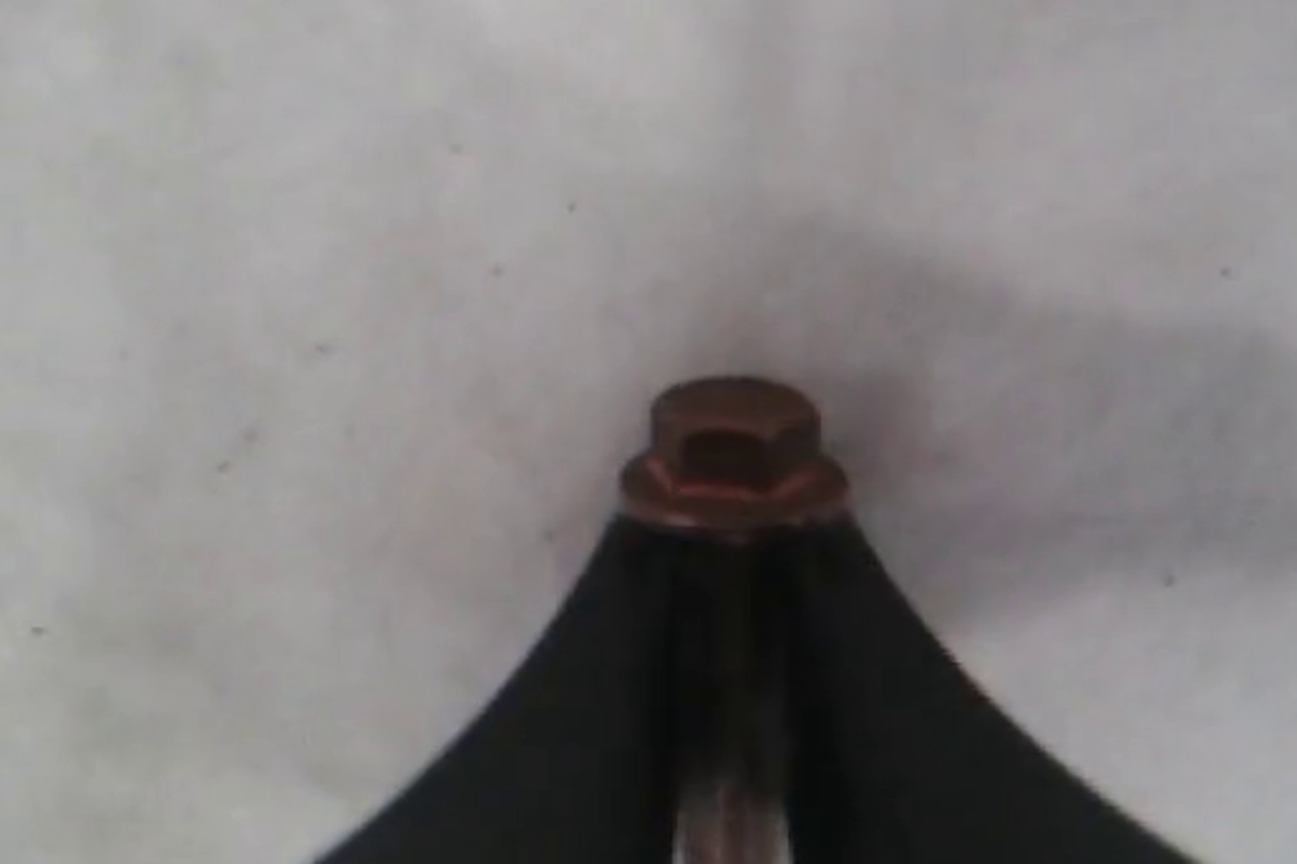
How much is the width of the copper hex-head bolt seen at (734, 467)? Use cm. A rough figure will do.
Approx. 2 centimetres.
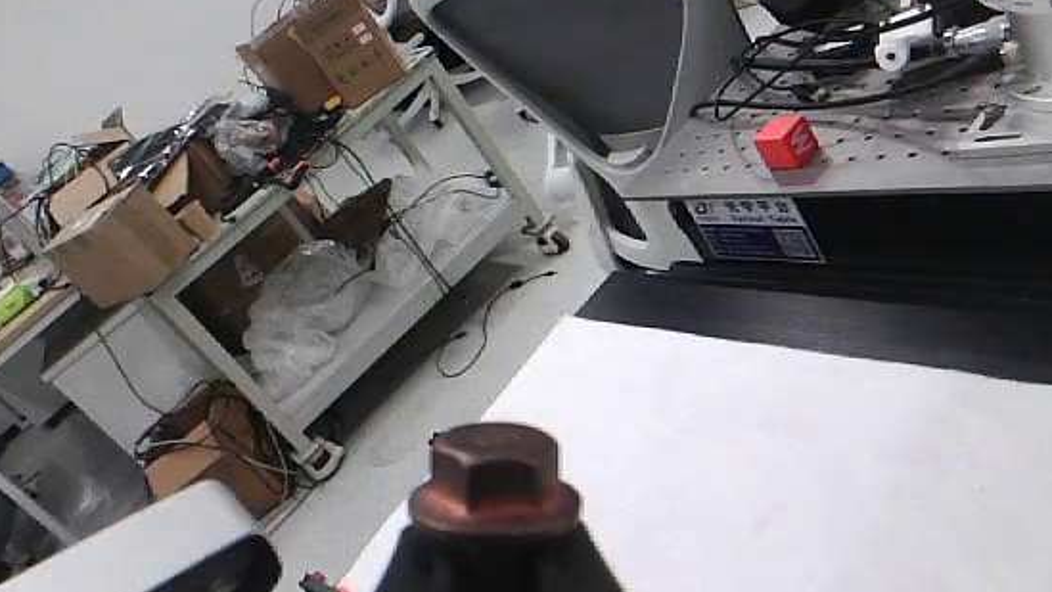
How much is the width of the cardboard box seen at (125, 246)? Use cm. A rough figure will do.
Approx. 25 centimetres.
